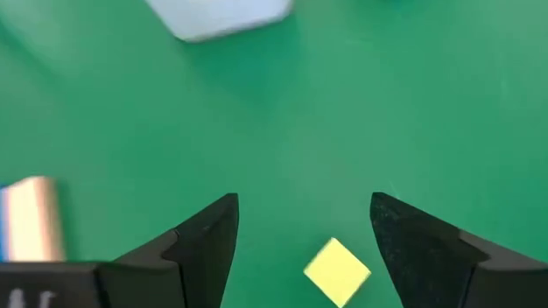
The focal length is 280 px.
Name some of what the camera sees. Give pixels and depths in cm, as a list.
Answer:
- small yellow-green block [337,272]: 17.2 cm

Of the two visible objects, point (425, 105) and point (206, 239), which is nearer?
point (206, 239)

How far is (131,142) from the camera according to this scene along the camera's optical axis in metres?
0.249

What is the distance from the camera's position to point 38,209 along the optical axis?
218 millimetres

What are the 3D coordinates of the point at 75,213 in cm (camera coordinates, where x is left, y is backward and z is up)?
(16.4, -23.2, -4.9)

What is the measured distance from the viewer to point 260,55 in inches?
10.24

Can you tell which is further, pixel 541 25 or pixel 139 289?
pixel 541 25

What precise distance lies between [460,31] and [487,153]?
11.0 cm

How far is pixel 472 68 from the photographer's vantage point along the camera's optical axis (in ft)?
0.733

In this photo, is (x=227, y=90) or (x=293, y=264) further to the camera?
(x=227, y=90)

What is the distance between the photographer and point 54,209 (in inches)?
9.24

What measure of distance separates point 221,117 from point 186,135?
0.034 m

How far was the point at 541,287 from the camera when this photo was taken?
0.142 ft

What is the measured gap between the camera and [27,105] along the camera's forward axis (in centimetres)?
28.1

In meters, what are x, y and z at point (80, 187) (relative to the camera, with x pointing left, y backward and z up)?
(0.166, -0.240, -0.029)

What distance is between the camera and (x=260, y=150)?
22.7 centimetres

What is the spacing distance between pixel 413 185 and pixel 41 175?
1.020 ft

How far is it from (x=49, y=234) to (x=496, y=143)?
342mm
